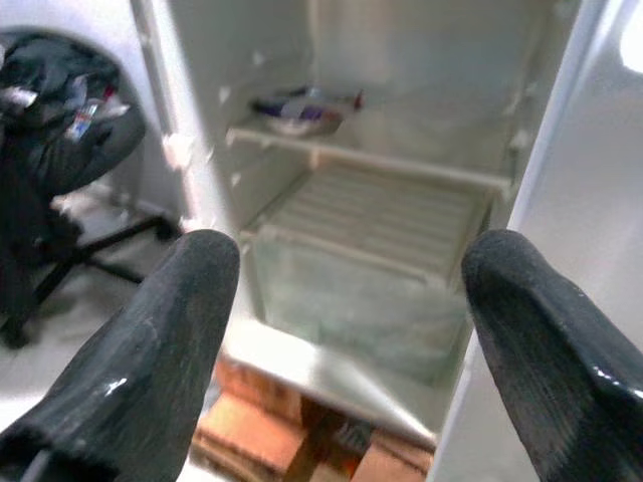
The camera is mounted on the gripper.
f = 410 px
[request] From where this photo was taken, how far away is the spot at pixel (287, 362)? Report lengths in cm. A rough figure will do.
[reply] 69
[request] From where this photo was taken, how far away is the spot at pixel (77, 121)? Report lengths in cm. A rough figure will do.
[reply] 89
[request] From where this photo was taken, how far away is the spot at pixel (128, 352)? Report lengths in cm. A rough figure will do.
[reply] 6
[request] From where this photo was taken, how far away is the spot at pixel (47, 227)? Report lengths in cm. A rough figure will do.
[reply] 84
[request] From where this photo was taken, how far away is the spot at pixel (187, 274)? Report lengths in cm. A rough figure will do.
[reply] 8
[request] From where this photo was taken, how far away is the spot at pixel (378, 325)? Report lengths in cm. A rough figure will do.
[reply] 62
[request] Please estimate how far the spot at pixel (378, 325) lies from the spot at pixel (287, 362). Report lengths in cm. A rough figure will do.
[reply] 18
